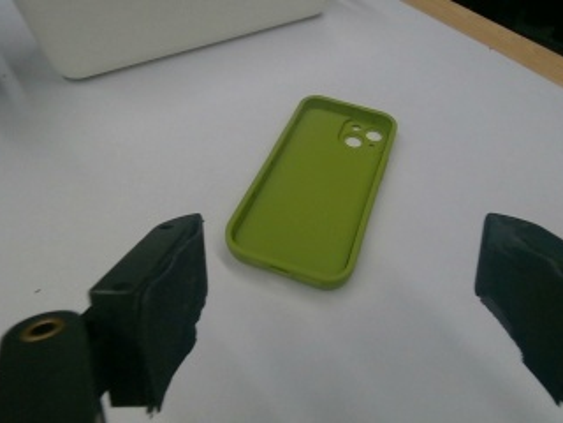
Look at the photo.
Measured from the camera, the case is 25.1 centimetres away.
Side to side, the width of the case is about 7.7 centimetres.
